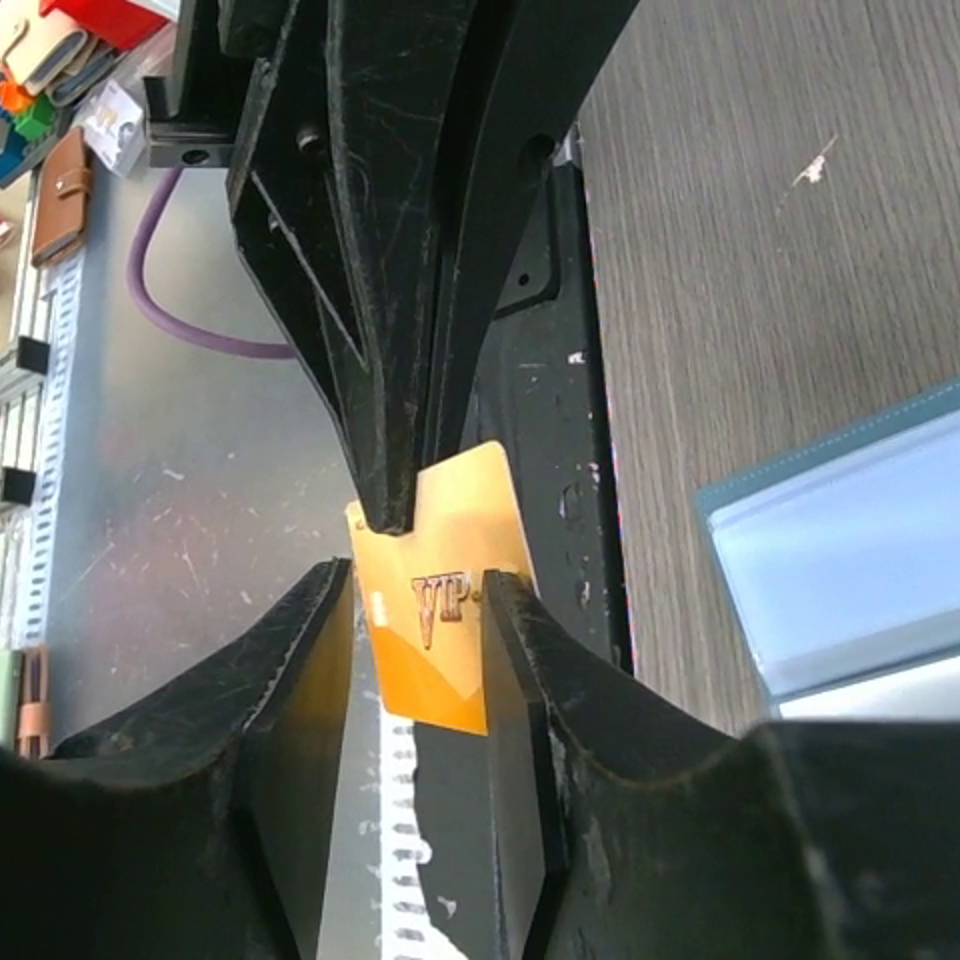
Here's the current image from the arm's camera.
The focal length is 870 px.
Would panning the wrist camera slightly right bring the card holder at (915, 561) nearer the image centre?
yes
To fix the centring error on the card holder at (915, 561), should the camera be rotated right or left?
right
